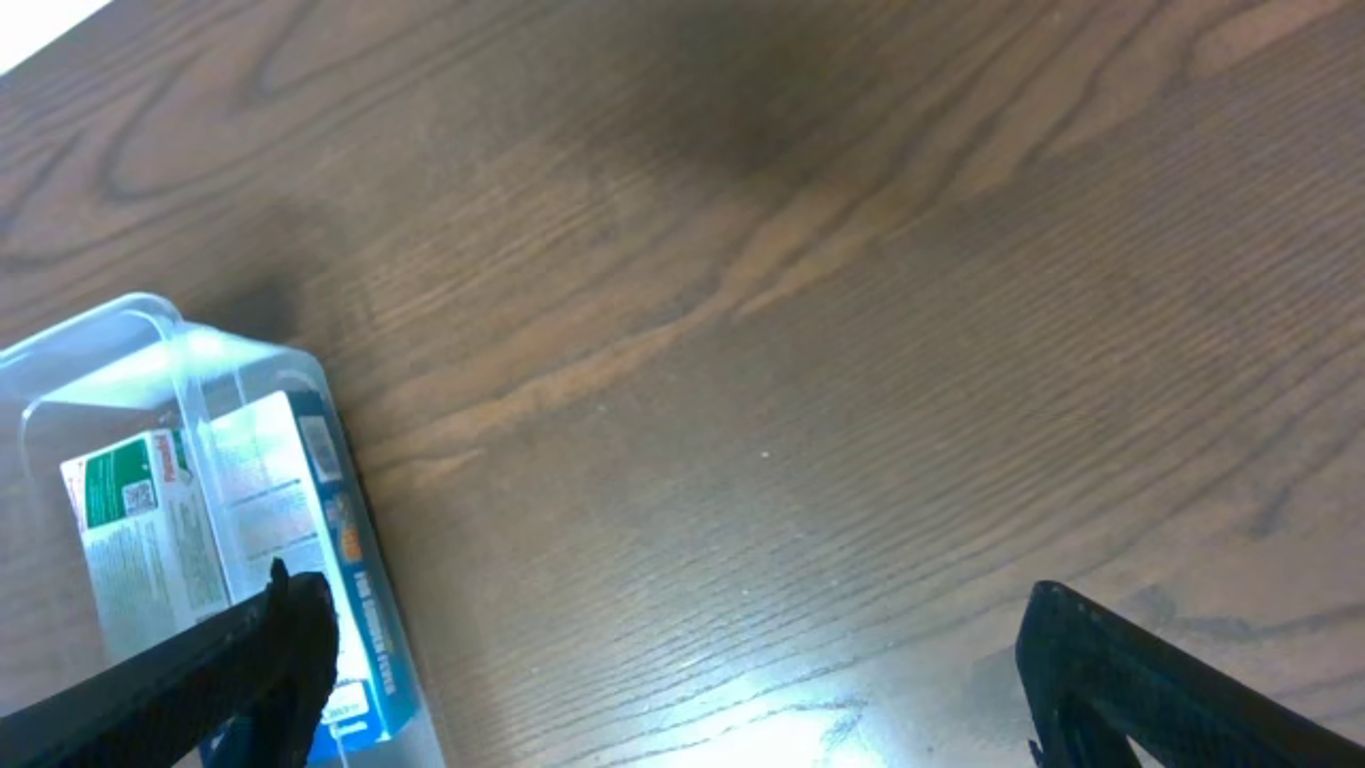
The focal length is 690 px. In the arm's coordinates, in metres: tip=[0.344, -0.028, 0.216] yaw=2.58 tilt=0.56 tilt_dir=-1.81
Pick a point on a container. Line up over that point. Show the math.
Container: pixel (124, 372)
Spot straight below the gripper: (775, 507)
Offset right in the picture ≈ -0.304 m
Offset up in the picture ≈ 0.060 m
Picture right, in the arm's axes = (cos(yaw), sin(yaw)) = (cos(2.58), sin(2.58)) = (-0.846, 0.533)
Picture up, in the arm's axes = (-sin(yaw), cos(yaw)) = (-0.533, -0.846)
Move = offset right * picture right + offset up * picture up = -0.304 * (-0.846, 0.533) + 0.060 * (-0.533, -0.846) = (0.225, -0.213) m
New position = tip + move = (0.344, -0.028) + (0.225, -0.213) = (0.569, -0.241) m
Distance to move = sqrt(0.225^2 + (-0.213)^2) = 0.310 m
Lined up before the move (within 0.02 m)? 0.310 >= 0.02, so no
